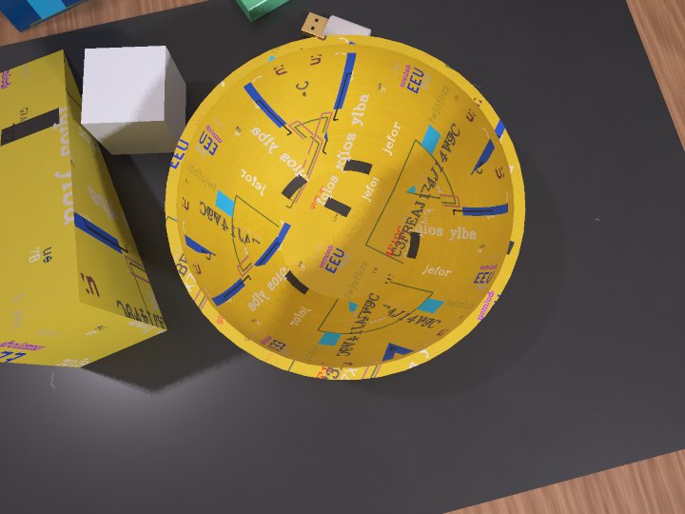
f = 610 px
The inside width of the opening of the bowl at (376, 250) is 13.7 centimeters.
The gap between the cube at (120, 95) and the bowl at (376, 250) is 3.2 centimeters.
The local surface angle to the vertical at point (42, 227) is 59 degrees.
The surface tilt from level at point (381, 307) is 51 degrees.
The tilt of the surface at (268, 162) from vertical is 37 degrees.
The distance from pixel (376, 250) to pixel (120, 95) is 14.4 centimeters.
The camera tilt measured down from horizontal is 78 degrees.
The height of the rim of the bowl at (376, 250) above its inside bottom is 6.0 centimeters.
